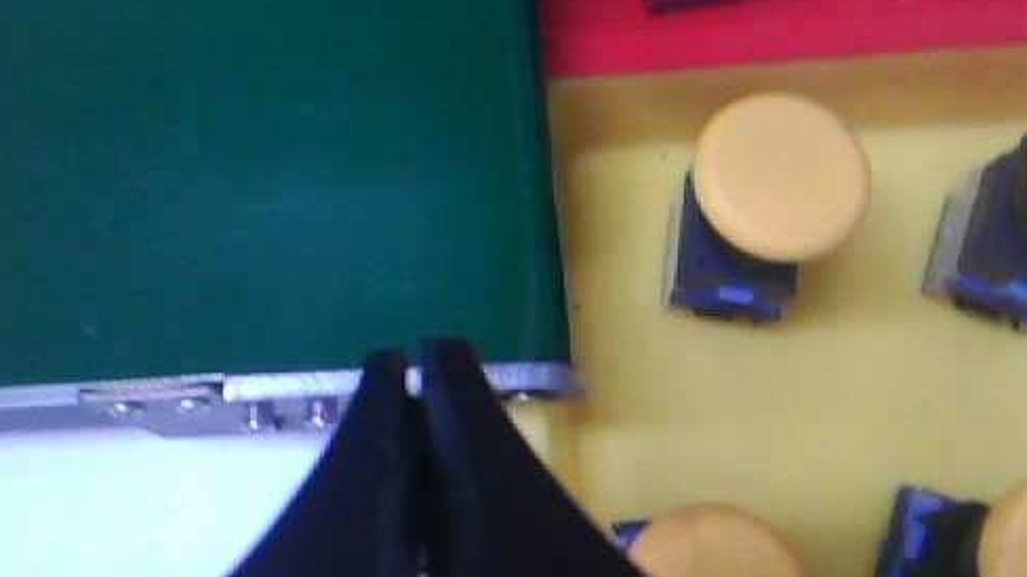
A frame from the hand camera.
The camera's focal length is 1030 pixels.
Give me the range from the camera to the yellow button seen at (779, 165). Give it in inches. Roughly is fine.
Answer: 9 in
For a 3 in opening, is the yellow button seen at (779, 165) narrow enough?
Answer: yep
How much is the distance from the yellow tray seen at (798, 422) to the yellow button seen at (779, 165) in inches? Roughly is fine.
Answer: 4 in
